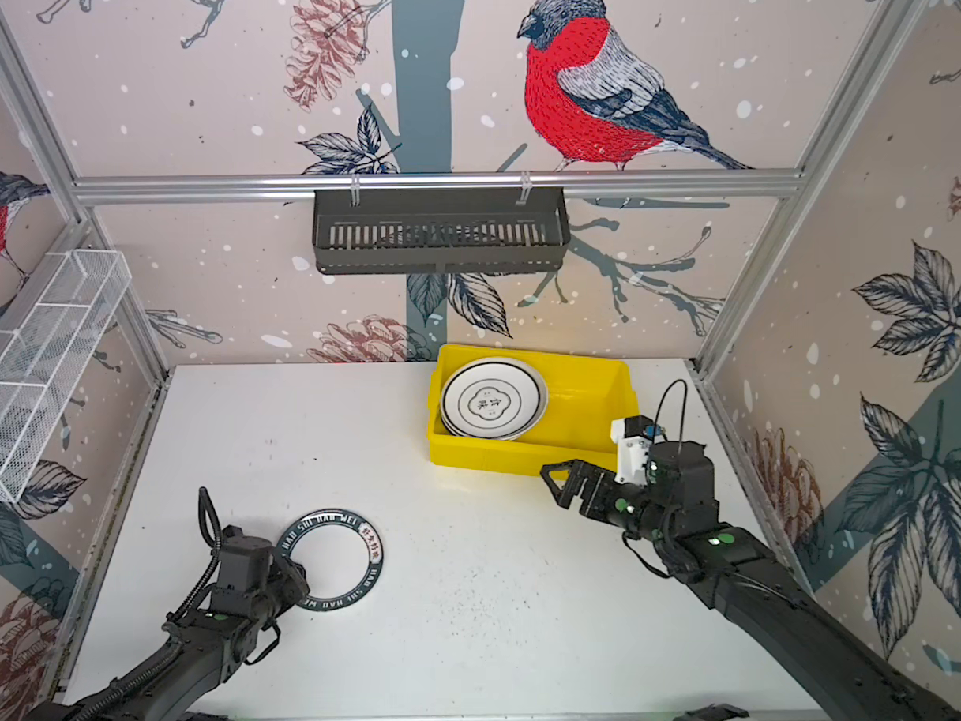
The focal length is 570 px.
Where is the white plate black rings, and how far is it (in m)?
(487, 399), 1.106 m
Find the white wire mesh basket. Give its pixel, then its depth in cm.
(0, 435), 73.3 cm
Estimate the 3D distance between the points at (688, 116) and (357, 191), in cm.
53.9
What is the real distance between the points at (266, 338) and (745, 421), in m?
1.004
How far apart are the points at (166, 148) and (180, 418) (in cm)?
51.1
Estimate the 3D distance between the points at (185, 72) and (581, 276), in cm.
76.9
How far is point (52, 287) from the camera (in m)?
0.869
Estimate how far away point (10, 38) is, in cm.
80.2
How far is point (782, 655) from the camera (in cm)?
57.4
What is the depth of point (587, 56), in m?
0.856
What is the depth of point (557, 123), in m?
0.925
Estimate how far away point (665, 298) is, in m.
1.179
